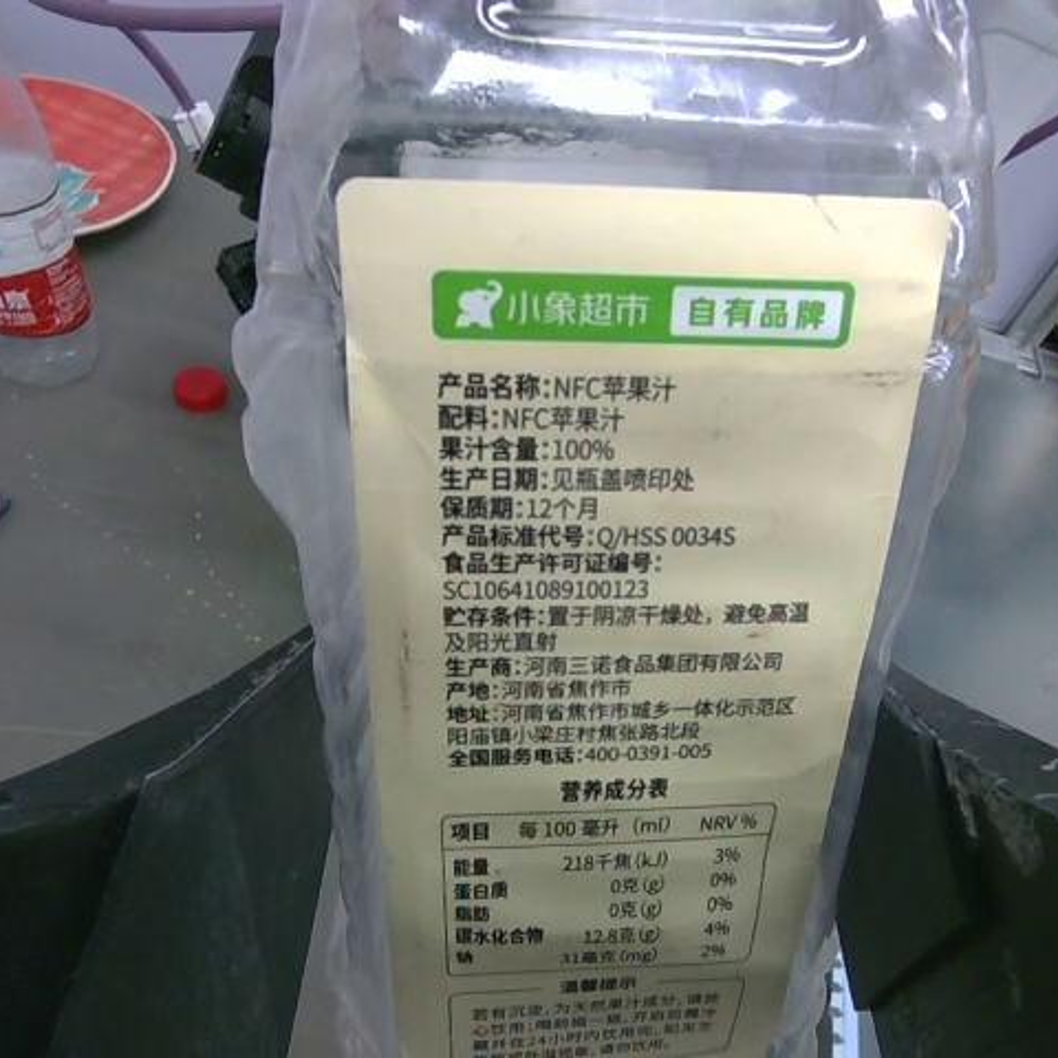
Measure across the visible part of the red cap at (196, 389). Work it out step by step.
Physical size ≈ 3.4 cm
Opposite edges: (173, 389), (228, 389)
Apparent size = 228 − 173 = 55 px
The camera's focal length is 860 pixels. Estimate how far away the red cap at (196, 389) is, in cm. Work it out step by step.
Distance = focal length × physical size / apparent size = 860 × 3.4 / 55 = 53.2 cm
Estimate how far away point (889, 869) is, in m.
0.10
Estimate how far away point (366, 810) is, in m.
0.09
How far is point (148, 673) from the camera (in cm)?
44.0
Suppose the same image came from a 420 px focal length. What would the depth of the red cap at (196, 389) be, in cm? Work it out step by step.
Distance = focal length × physical size / apparent size = 420 × 3.4 / 55 = 26.0 cm
